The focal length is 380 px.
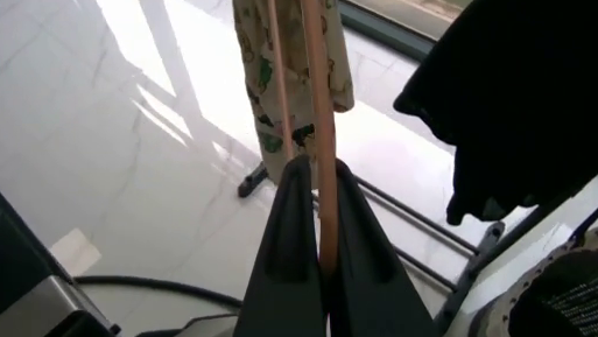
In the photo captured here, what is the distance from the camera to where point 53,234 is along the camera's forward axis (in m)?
1.169

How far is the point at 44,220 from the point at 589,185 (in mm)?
1851

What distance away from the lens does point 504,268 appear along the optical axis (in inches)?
45.94

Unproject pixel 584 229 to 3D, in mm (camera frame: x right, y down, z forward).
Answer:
(528, 113, 711)

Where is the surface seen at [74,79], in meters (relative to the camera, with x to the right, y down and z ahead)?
(-0.951, -0.375, 1.542)

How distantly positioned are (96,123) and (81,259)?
55.4 cm

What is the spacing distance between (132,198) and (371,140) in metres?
0.880

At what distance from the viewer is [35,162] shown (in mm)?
1309

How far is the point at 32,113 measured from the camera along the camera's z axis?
143.1cm

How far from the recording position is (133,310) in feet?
3.472

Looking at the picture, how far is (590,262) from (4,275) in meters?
1.120

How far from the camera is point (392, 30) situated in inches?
66.71

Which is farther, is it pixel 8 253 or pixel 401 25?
pixel 401 25

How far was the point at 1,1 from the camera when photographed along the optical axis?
6.052 feet

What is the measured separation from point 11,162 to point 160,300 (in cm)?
79.7

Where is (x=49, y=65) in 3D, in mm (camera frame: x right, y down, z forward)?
(-1090, -449, 1587)

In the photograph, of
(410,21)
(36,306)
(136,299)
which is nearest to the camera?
(36,306)

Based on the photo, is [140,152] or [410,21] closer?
[140,152]

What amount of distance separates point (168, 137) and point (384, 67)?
94.6cm

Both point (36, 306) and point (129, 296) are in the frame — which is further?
point (129, 296)

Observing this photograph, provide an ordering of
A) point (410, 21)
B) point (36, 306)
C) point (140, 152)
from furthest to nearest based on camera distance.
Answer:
point (410, 21)
point (140, 152)
point (36, 306)

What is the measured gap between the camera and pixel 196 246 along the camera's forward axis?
1166 millimetres

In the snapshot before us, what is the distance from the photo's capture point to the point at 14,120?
1.410 metres
